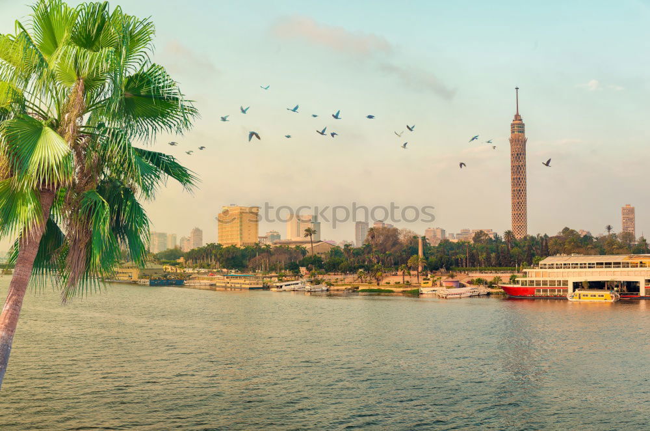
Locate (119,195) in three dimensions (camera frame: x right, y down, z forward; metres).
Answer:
(-4.34, -0.42, 11.88)

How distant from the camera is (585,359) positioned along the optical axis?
41875mm

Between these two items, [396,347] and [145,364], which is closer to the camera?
[145,364]

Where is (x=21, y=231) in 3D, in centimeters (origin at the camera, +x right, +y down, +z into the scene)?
(-645, 34, 1195)

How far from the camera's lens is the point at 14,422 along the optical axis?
2588 centimetres

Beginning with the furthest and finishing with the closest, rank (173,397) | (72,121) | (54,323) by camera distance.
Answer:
(54,323) > (173,397) > (72,121)

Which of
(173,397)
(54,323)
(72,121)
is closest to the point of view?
(72,121)

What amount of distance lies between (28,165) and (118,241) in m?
2.40

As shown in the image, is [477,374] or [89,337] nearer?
[477,374]

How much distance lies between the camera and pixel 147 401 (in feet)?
96.7

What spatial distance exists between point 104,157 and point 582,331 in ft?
184

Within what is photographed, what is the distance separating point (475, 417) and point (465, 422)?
1.21 m

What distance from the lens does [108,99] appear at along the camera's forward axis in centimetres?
1182

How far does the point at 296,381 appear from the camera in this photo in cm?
3469

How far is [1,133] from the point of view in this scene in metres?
10.9

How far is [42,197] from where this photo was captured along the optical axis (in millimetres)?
11430

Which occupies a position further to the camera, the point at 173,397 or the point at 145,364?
the point at 145,364

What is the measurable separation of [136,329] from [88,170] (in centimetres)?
5088

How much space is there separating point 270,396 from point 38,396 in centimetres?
1240

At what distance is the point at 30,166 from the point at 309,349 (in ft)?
125

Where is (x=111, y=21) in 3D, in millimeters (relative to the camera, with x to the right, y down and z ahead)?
(-4546, -4117, 11961)

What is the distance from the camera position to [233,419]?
2672cm

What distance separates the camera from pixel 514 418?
27625mm
